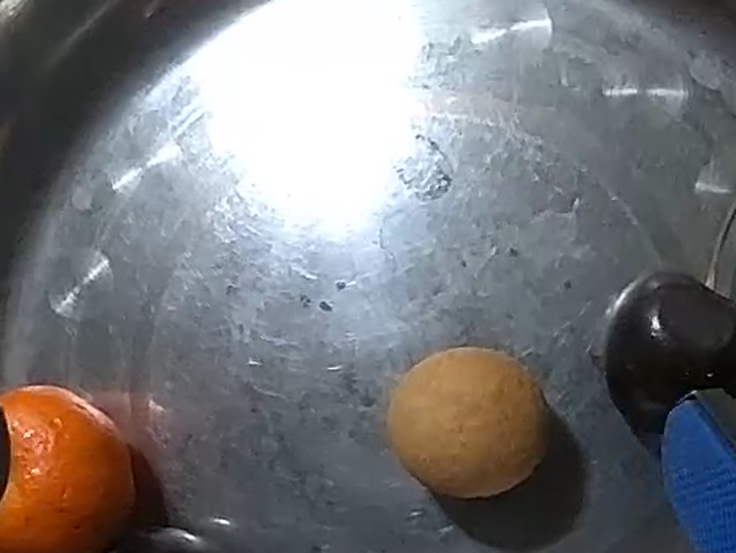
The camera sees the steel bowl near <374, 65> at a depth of 17.1 centimeters.
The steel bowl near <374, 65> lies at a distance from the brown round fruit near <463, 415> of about 7.7 centimeters.
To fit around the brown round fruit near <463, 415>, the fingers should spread 2.7 centimeters.
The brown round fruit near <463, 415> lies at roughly 12.6 centimeters from the camera.
